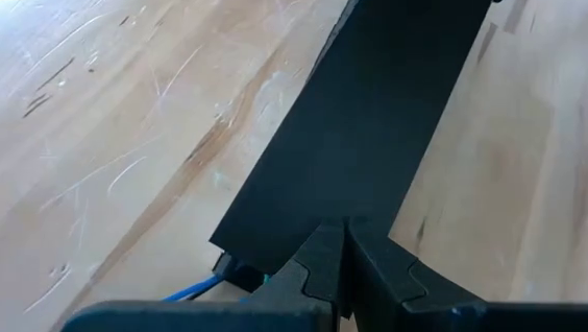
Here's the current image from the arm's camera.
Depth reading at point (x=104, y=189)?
149 mm
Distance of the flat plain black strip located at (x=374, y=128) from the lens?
122 mm
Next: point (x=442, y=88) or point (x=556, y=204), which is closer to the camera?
point (x=442, y=88)
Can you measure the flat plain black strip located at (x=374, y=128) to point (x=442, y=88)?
33 mm
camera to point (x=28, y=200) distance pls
142 mm
